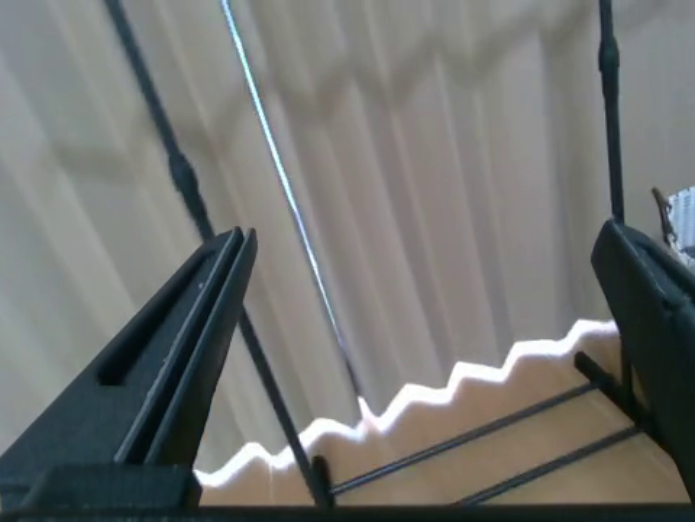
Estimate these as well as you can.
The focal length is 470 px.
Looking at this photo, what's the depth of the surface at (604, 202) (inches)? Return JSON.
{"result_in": 45.2}
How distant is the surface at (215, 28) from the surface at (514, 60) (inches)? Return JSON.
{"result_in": 23.6}
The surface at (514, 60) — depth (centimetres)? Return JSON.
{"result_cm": 98.5}
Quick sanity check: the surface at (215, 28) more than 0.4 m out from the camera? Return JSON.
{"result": true}
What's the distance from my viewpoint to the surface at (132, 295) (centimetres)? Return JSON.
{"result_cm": 103.9}
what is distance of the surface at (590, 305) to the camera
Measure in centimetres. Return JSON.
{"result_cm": 128.0}
